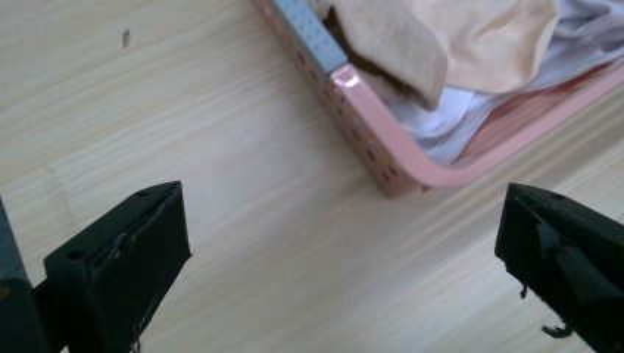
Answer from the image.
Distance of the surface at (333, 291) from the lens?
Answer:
About 0.188 m
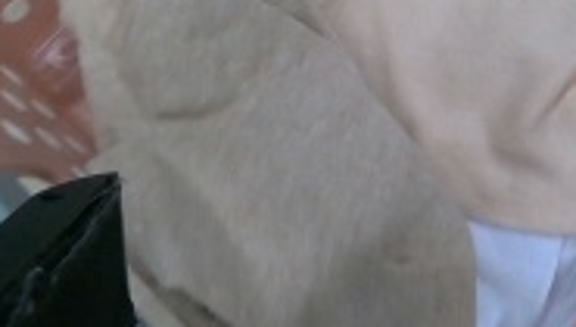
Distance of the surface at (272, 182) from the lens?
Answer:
About 0.171 m
